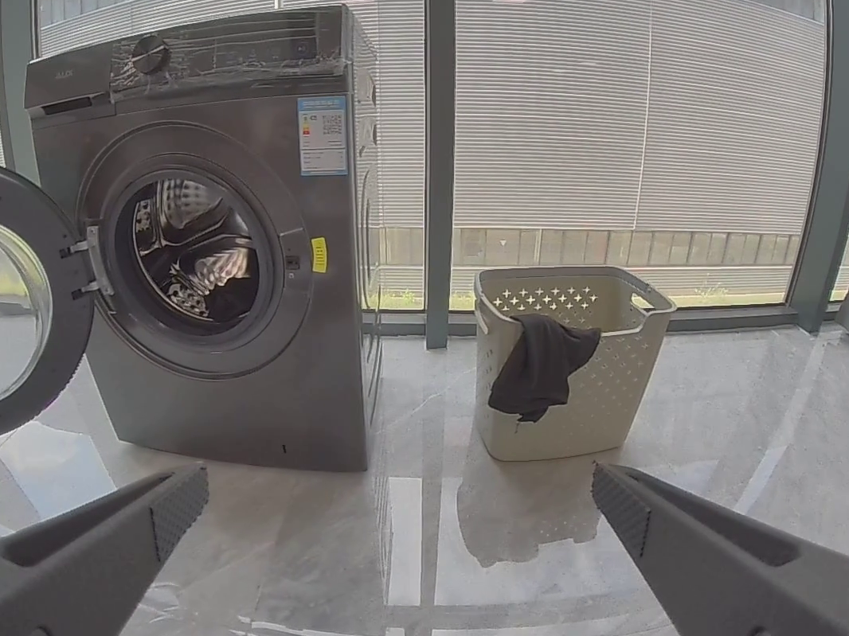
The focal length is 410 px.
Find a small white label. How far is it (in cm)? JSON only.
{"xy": [322, 118], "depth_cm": 55.7}
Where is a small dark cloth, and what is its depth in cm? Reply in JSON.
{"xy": [550, 351], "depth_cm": 65.4}
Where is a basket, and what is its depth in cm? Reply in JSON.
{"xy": [582, 296], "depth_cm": 93.7}
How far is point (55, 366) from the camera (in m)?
0.600
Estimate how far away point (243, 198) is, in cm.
61.5
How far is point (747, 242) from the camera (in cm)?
125.6
